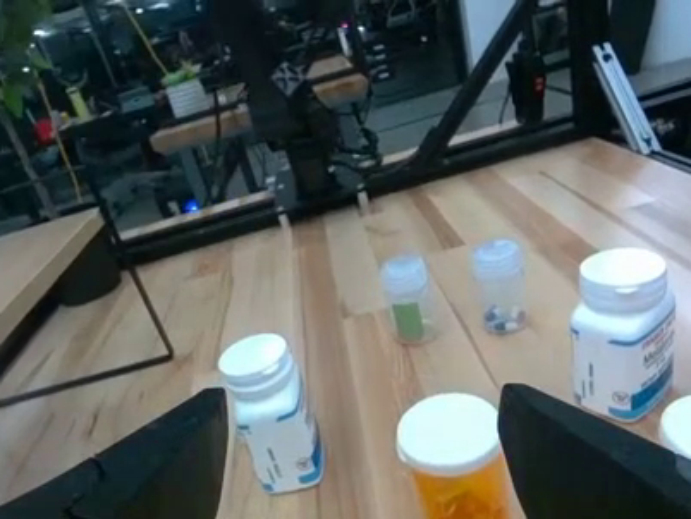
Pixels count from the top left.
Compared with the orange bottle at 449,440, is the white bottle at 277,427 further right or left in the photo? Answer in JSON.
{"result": "left"}

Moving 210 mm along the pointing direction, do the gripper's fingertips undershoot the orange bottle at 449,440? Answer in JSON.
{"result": false}

